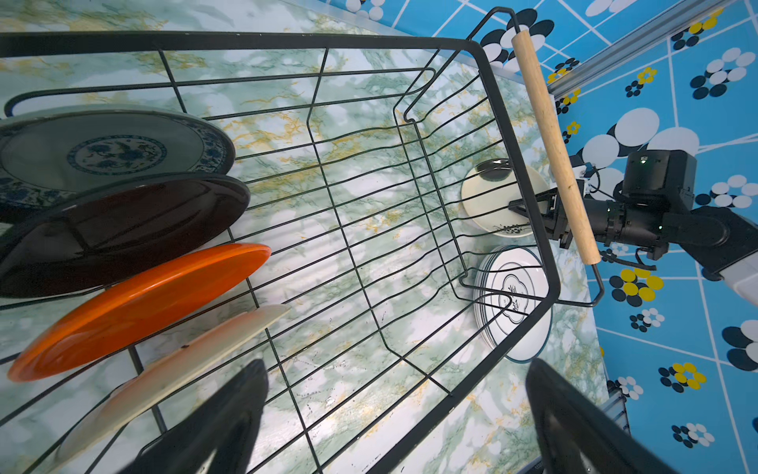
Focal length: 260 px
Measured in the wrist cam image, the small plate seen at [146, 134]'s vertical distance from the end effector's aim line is 5.4 cm up.
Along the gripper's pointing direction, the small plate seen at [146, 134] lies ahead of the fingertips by 14.0 cm.
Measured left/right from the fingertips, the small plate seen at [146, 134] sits 18.0 cm left.
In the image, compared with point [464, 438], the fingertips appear higher.
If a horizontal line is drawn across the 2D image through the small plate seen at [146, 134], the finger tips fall below it.
